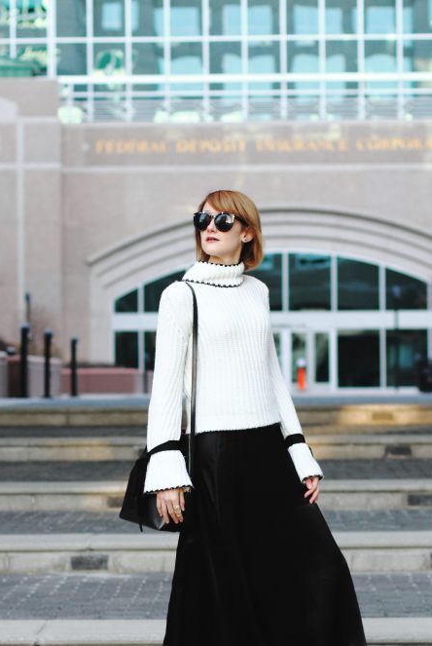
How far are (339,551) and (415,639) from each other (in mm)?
1567

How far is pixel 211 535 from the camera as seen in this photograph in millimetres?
4476

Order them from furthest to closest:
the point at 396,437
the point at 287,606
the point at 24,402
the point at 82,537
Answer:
the point at 24,402 → the point at 396,437 → the point at 82,537 → the point at 287,606

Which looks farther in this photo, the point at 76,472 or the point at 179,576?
the point at 76,472

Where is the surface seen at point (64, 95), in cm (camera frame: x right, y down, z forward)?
(-671, -1009, 5971)

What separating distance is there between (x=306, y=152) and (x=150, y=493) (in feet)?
167

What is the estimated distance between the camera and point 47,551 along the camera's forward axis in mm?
8106

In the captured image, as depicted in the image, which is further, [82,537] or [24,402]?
[24,402]

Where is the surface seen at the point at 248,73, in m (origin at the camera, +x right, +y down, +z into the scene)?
(1.49, -11.39, 61.63)

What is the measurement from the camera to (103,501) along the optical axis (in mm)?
10311

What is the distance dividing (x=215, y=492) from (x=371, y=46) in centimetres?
5935

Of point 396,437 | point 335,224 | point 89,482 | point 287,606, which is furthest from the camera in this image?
point 335,224

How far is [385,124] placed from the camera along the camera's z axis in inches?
2163

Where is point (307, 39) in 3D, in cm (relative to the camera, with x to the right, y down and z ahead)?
(420, -1291, 6146)

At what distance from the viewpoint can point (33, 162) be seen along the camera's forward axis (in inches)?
2166

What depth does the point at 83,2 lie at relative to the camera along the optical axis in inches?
2433

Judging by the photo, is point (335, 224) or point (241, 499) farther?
point (335, 224)

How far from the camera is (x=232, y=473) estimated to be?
177 inches

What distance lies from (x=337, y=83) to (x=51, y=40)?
43.5ft

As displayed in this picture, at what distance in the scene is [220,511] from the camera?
446 cm

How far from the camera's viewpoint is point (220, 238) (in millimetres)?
4604

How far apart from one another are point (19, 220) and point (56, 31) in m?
11.4

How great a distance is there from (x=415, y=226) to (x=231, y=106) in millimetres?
9106
